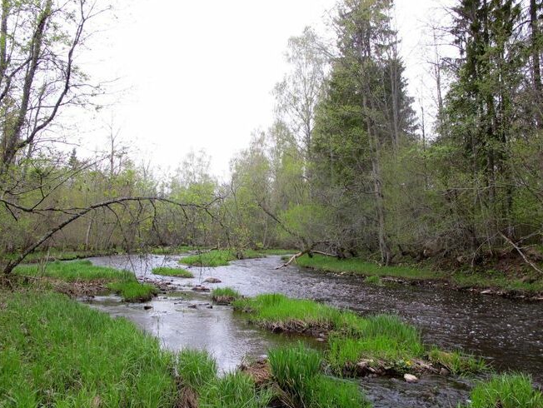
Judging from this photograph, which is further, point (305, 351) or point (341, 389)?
point (305, 351)

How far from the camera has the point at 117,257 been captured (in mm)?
33331

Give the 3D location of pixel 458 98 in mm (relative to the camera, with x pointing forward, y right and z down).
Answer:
(19401, 9692, -5463)

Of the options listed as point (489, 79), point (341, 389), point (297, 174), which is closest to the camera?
point (341, 389)

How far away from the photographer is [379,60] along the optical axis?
26222 millimetres

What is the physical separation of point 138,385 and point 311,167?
30.7m

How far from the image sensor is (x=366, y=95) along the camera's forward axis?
1030 inches

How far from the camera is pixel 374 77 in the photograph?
2588 centimetres

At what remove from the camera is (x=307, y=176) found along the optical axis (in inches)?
1417

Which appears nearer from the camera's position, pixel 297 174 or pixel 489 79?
pixel 489 79

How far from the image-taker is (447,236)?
19.8 m

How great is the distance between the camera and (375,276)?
69.9 ft

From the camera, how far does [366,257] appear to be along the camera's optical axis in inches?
1125

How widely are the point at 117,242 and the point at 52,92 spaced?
20.2 m

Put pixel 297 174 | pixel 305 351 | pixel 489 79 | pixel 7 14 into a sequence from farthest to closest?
pixel 297 174 → pixel 489 79 → pixel 7 14 → pixel 305 351

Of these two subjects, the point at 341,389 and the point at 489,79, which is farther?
the point at 489,79

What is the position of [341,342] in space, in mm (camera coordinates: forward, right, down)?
(8093, 1503, 2996)

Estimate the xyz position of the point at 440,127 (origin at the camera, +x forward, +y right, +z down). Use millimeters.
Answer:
(20697, 9372, -4215)

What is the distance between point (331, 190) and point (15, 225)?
20056 millimetres

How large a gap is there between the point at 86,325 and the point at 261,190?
34733mm

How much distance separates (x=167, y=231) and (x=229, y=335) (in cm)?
330

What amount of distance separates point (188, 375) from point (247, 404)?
141 centimetres

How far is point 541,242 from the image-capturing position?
1831 cm
